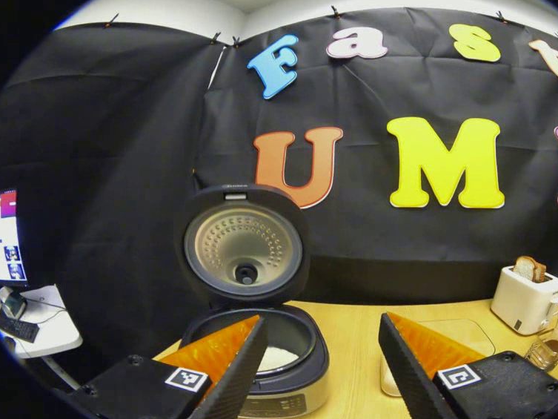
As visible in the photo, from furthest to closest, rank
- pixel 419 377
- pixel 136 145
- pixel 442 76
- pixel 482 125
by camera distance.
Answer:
pixel 136 145
pixel 442 76
pixel 482 125
pixel 419 377

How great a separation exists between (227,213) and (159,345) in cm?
81.9

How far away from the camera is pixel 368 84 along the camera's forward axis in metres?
0.60

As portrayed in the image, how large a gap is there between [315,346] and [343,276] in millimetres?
401

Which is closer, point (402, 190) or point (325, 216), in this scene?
point (402, 190)

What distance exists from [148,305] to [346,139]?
36.70 inches

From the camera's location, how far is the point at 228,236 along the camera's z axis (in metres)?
0.35

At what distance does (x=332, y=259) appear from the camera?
2.107 feet

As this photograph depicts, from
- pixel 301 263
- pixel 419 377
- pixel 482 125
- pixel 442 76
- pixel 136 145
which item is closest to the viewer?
pixel 419 377

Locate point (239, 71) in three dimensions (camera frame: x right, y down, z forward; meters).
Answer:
(-0.209, -0.688, 0.869)

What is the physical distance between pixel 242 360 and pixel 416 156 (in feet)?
2.06

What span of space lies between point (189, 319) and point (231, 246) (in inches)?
27.02

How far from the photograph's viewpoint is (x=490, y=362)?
4.2cm

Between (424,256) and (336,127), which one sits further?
(336,127)

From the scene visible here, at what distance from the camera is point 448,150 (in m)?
0.47

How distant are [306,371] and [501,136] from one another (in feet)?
2.39

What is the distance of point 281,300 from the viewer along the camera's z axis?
38.5 centimetres

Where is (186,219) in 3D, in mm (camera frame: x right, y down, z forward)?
(-131, 15, 312)

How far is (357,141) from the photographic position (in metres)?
0.62

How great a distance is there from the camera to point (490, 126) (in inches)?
15.50

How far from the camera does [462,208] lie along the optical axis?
1.541 ft

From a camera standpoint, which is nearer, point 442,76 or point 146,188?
point 442,76

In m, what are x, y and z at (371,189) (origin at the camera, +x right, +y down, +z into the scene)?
(0.249, -0.064, 0.600)
